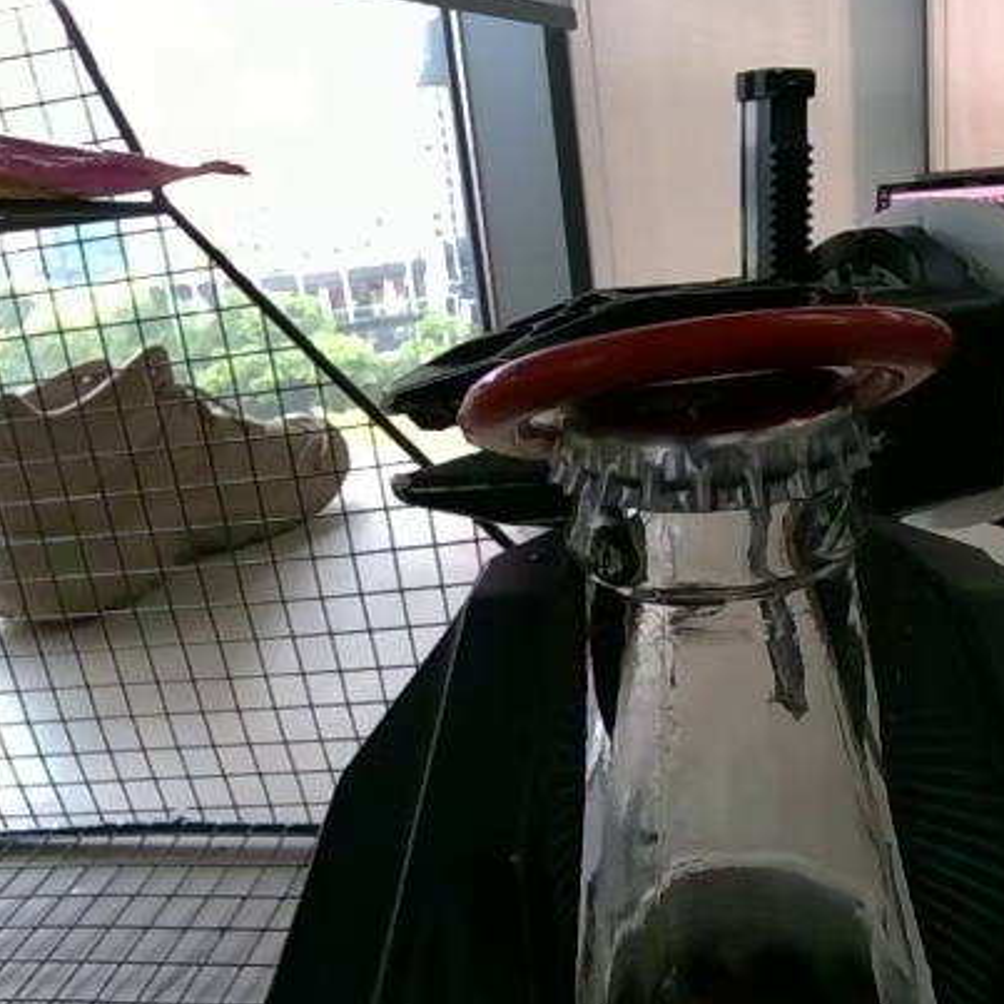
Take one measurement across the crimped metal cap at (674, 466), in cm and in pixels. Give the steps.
Physical size ~ 2.8 cm
Edges: (551, 475), (867, 454)
Apparent size = sqrt((867 - 551)**2 + (475 - 454)**2) = 317 px
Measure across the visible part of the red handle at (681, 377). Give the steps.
Physical size ~ 4.4 cm
Edges: (461, 412), (950, 336)
Apparent size = sqrt((950 - 461)**2 + (412 - 336)**2) = 495 px
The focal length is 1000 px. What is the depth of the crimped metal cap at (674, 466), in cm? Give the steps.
Distance = focal length * physical size / apparent size = 1000 * 2.8 / 317 = 8.8 cm
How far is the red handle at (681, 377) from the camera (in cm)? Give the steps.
Distance = focal length * physical size / apparent size = 1000 * 4.4 / 495 = 8.9 cm
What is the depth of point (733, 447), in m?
0.080
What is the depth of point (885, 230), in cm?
17.3
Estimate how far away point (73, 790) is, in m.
0.354
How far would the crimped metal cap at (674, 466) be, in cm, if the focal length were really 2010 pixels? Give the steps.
Distance = focal length * physical size / apparent size = 2010 * 2.8 / 317 = 17.8 cm
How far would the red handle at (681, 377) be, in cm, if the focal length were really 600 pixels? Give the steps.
Distance = focal length * physical size / apparent size = 600 * 4.4 / 495 = 5.3 cm
